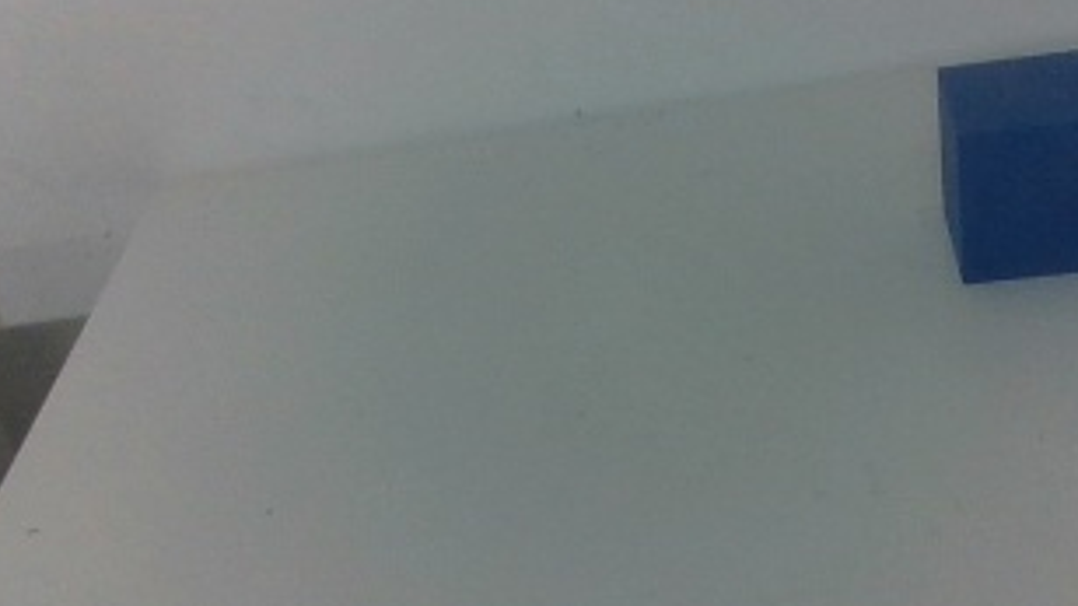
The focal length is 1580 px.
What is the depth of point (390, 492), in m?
0.44
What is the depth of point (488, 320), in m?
0.51
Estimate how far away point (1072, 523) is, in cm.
38.2
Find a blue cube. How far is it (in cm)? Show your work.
Location: (1037, 113)
Endpoints: (1029, 59), (1052, 271)
Size in the image = √((1052 - 1029)² + (271 - 59)²) = 213 px
Real size ≈ 6.3 cm
Distance from the camera = focal length × real size / size in the image = 1580 × 6.3 / 213 = 46.7 cm
